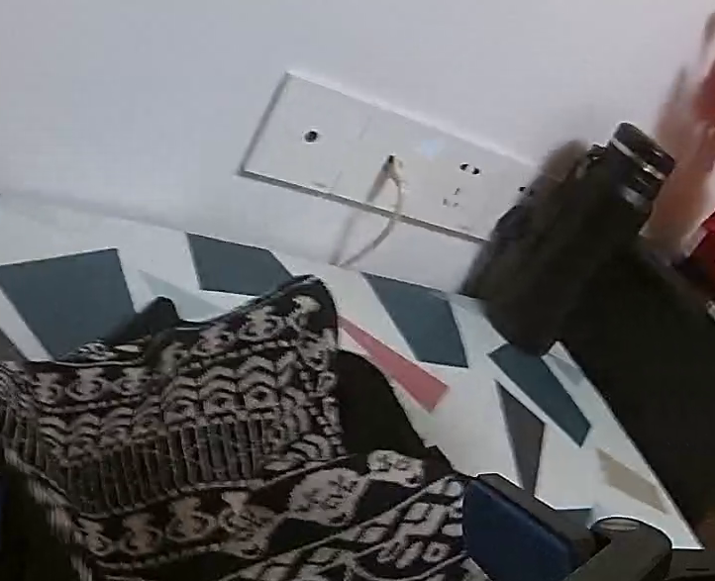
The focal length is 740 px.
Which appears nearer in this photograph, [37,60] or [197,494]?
[197,494]

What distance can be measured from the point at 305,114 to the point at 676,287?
43.5cm

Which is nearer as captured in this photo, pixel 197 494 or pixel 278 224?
pixel 197 494

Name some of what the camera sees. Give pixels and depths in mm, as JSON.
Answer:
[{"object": "wall sockets", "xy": [388, 164], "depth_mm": 648}, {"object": "black box", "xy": [697, 381], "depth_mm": 698}, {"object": "black flask", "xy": [576, 234], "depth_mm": 699}]

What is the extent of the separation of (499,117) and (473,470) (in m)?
0.327

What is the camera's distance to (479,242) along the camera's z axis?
29.95 inches

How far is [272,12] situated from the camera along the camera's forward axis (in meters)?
0.520

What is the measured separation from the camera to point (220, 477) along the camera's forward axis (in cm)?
30.1

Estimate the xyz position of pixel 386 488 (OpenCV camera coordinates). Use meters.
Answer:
(0.015, 0.089, 0.328)

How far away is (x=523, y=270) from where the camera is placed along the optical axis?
74.1cm

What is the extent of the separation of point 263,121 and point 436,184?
18.9cm

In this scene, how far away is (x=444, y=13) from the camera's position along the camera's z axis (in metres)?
0.580

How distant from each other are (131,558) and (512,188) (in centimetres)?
56.2

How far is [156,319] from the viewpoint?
477 mm

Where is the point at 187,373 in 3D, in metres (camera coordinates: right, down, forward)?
(-0.075, 0.037, 0.321)

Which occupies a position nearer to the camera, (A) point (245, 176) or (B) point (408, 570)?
(B) point (408, 570)

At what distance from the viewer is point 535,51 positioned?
644 millimetres

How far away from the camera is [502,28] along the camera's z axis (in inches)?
24.17
